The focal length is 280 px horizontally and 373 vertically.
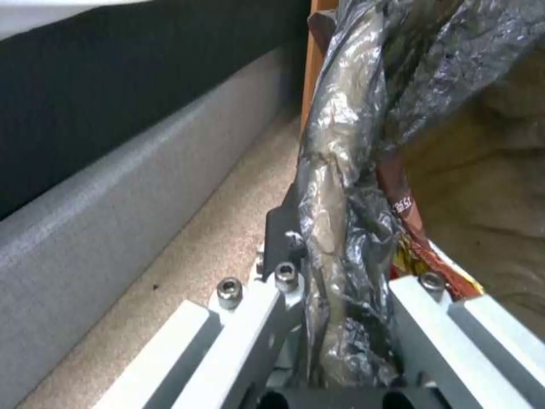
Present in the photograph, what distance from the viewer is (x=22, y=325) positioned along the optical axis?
0.268 meters

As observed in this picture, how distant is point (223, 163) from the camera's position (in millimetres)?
465

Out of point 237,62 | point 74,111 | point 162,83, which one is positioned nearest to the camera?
point 74,111

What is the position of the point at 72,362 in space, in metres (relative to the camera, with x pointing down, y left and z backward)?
(0.136, 0.233, -0.319)

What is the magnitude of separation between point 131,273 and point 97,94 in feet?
0.581

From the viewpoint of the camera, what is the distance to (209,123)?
15.80 inches

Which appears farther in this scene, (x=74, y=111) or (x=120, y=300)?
(x=120, y=300)

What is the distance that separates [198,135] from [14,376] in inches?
11.08

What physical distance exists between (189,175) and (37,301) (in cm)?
20.2

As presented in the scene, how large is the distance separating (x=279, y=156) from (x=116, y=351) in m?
0.357

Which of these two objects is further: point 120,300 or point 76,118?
point 120,300

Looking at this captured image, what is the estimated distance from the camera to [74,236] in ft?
0.927

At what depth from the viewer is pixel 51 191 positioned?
0.265m

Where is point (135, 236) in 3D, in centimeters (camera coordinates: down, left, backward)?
(2.8, 17.3, -35.0)

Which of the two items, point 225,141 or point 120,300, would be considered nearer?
point 120,300

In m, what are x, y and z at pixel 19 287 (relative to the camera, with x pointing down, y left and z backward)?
(0.057, 0.235, -0.254)

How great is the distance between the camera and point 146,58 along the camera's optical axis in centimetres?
30.5

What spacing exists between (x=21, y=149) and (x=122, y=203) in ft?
0.320

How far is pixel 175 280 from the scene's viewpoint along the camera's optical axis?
0.383 metres

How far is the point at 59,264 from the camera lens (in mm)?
278

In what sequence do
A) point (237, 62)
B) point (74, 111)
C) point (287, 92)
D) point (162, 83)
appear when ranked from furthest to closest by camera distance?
point (287, 92), point (237, 62), point (162, 83), point (74, 111)

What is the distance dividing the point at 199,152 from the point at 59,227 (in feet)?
0.604

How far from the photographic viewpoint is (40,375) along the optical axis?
303mm
